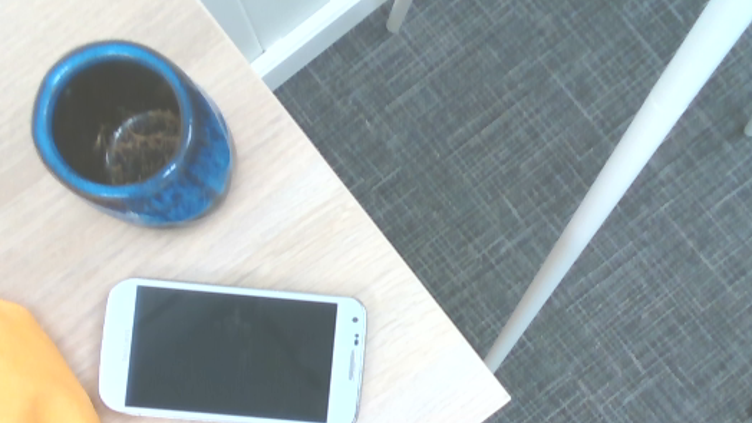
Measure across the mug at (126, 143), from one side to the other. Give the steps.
True span ≈ 6.6 cm
Opposite edges: (78, 192), (190, 81)
Span in pixels = √((190 - 78)² + (192 - 81)²) = 158 px
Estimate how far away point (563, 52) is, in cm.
118.8
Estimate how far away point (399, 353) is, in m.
0.432
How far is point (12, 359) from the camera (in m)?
0.378
